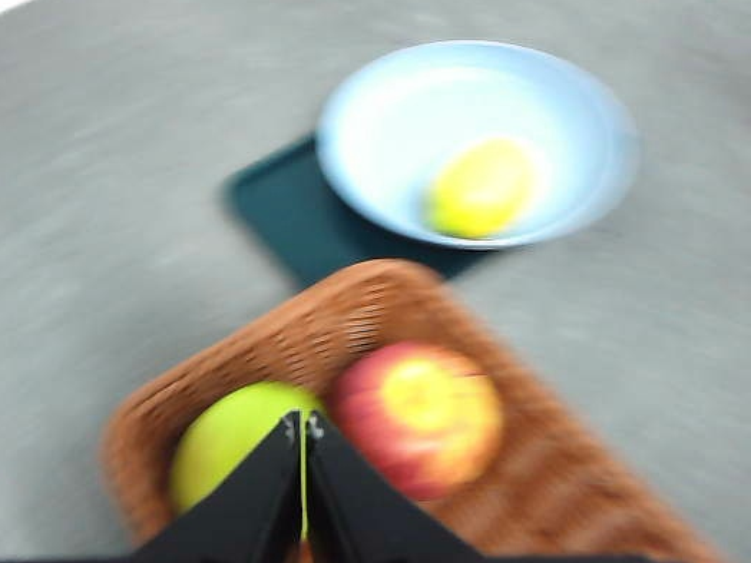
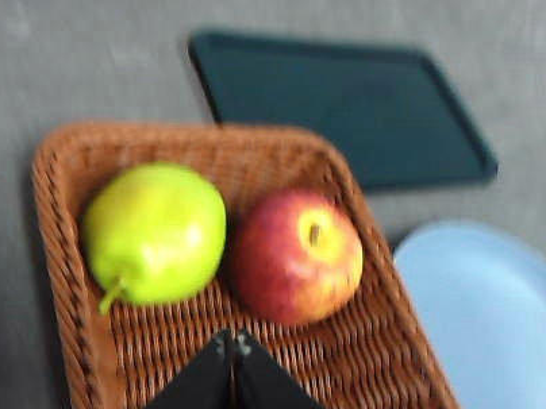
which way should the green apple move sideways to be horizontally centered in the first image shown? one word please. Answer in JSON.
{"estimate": "right"}
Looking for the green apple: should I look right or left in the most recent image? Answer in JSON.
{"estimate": "left"}
